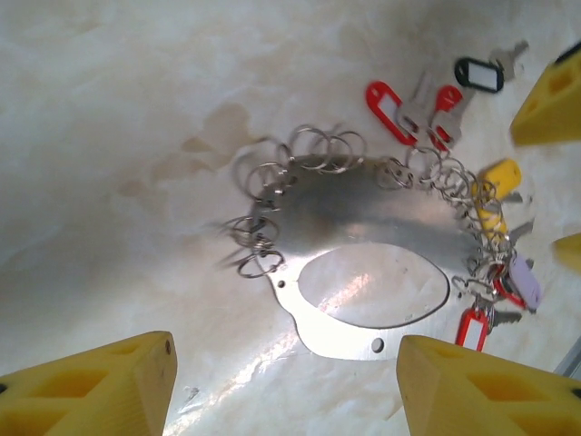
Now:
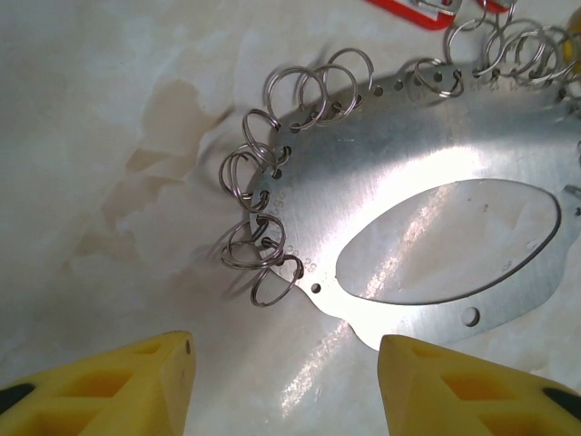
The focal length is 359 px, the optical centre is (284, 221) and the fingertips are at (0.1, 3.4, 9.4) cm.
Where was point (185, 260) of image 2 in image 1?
[197, 228]
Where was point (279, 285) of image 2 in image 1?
[257, 272]
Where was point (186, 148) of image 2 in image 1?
[227, 150]
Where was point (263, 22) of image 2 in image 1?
[305, 93]
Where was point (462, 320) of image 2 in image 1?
[371, 345]
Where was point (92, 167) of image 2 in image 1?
[157, 136]
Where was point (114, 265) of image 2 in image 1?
[143, 212]
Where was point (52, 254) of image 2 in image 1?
[100, 185]
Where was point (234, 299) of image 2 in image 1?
[221, 270]
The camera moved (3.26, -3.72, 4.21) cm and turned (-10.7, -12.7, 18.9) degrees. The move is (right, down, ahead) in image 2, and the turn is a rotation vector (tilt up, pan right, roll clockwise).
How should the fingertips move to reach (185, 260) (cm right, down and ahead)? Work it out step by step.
In image 1: (197, 228)
Lens distortion: small
With the camera's turn undone = (197, 228) rotated by (10.7, 12.7, -18.9) degrees = (273, 177)
Shift in x = 273 - 185 = 88 px
Pixels from centre = 273 - 284 = -11 px
Depth = (focal length × move right - pixels from centre × move ahead) / shift = (359 × 3.26 - (-11) × 4.21) / 88 = (1170.34 - (-46.31)) / 88 = 1216.65 / 88 = 13.8 cm
Right of the camera = (x - centre x) × depth / focal length = (185 - 284) × 13.8 / 359 = -3.8 cm
Down from the camera = (y - centre y) × depth / focal length = (260 - 221) × 13.8 / 359 = 1.5 cm
From the fingertips = (right, down, depth) - fingertips = (-3.8, 1.5, 13.8) - (0.1, 3.4, 9.4) = (-3.9, -1.9, 4.4) cm
Between the fingers? no
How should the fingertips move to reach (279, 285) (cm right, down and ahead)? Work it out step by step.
In image 1: (257, 272)
Lens distortion: small
With the camera's turn undone = (257, 272) rotated by (10.7, 12.7, -18.9) degrees = (343, 199)
Shift in y = 199 - 285 = -86 px
Pixels from centre = 199 - 221 = -22 px
Depth = (focal length × move down - pixels from centre × move ahead) / shift = (359 × (-3.72) - (-22) × 4.21) / (-86) = (-1335.48 - (-92.62)) / (-86) = -1242.86 / (-86) = 14.5 cm
Right of the camera = (x - centre x) × depth / focal length = (279 - 284) × 14.5 / 359 = -0.2 cm
Down from the camera = (y - centre y) × depth / focal length = (285 - 221) × 14.5 / 359 = 2.6 cm
From the fingertips = (right, down, depth) - fingertips = (-0.2, 2.6, 14.5) - (0.1, 3.4, 9.4) = (-0.3, -0.8, 5.1) cm
Between the fingers? no
